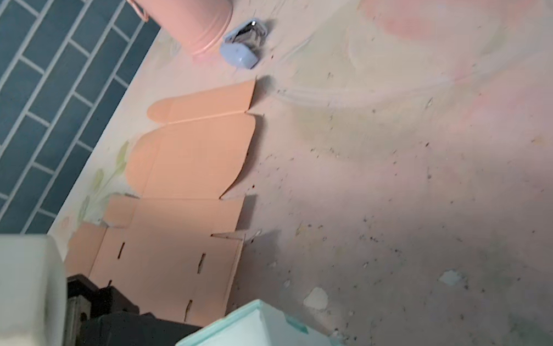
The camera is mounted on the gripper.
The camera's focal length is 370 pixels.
In camera coordinates, the spot at (141, 211) has a depth of 46.8 centimetres.
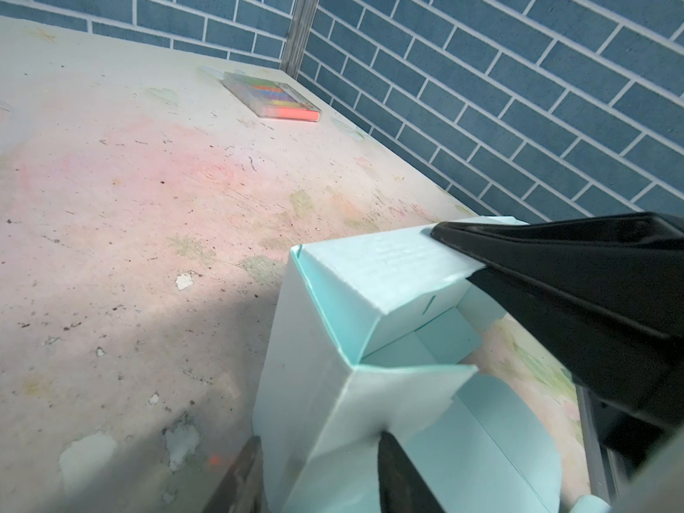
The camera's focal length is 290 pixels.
In camera coordinates, the spot at (103, 308) has a depth of 14.9 centimetres.
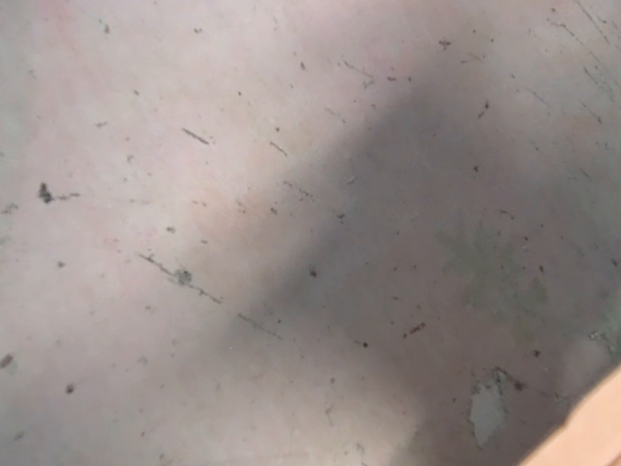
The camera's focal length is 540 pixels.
In camera coordinates, the spot at (17, 359) has a depth of 9.1 centimetres.
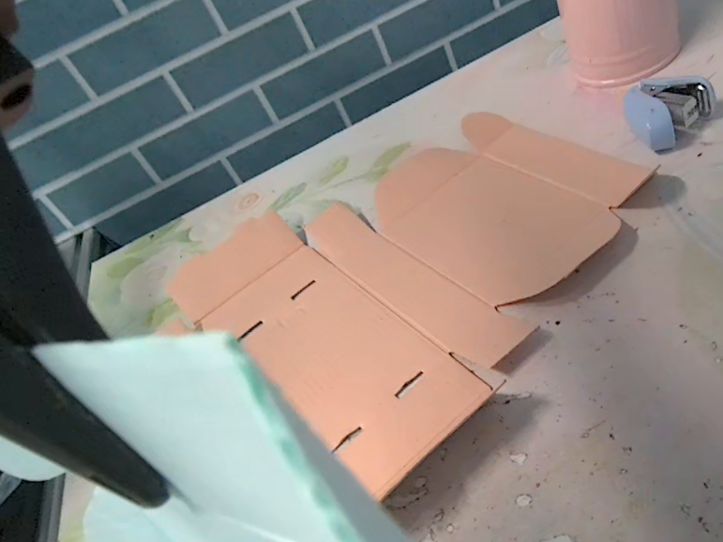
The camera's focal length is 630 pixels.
In camera coordinates, the spot at (498, 229) has a depth of 43.0 centimetres.
